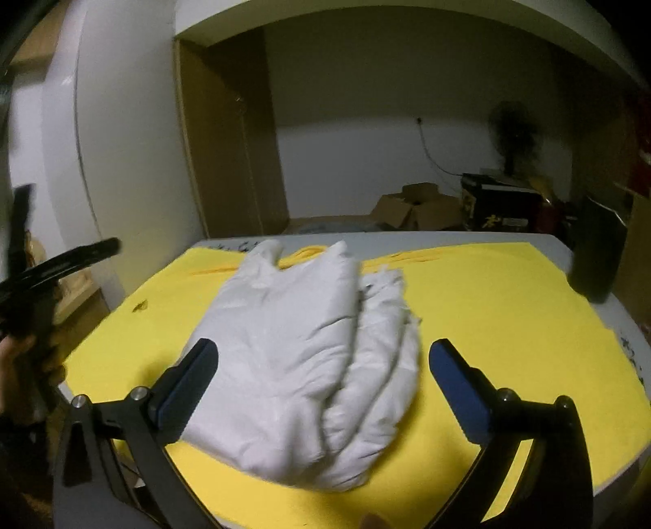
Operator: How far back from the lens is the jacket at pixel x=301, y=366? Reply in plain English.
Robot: The jacket at pixel x=301, y=366 is at a depth of 0.23m.
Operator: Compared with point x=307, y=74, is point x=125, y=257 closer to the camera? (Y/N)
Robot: Y.
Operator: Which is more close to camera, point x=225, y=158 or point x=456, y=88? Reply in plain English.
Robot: Looking at point x=225, y=158 and point x=456, y=88, what sits nearer the lens is point x=225, y=158.
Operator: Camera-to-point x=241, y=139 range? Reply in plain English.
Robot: The depth at point x=241, y=139 is 1.37m.
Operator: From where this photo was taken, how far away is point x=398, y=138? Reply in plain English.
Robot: From the lens, point x=398, y=138 is about 1.80m away.
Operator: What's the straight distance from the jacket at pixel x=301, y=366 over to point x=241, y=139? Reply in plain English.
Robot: The 3D distance between the jacket at pixel x=301, y=366 and point x=241, y=139 comes to 1.55m.
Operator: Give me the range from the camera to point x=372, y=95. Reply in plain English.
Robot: Relative to the camera, point x=372, y=95 sits at a depth of 1.67m.
